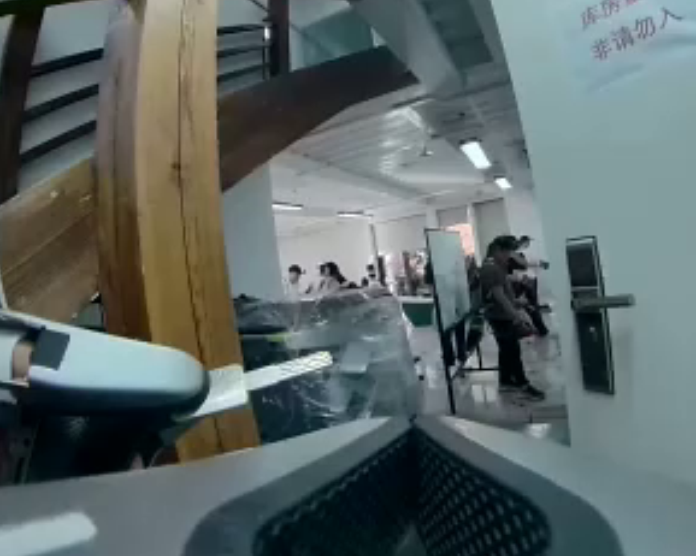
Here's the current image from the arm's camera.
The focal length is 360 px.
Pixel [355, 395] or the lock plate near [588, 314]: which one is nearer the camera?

Pretty sure it's the lock plate near [588, 314].

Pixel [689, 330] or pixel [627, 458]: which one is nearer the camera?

Pretty sure it's pixel [689, 330].

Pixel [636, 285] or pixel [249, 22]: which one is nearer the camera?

Pretty sure it's pixel [636, 285].

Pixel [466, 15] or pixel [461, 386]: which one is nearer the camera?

Pretty sure it's pixel [466, 15].

